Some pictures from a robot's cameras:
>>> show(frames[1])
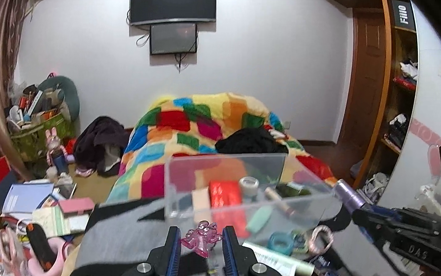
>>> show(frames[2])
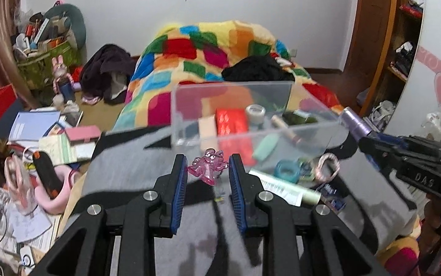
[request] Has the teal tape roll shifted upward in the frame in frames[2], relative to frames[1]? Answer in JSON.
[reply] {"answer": "yes"}
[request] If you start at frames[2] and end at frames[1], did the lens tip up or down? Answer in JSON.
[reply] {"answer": "up"}
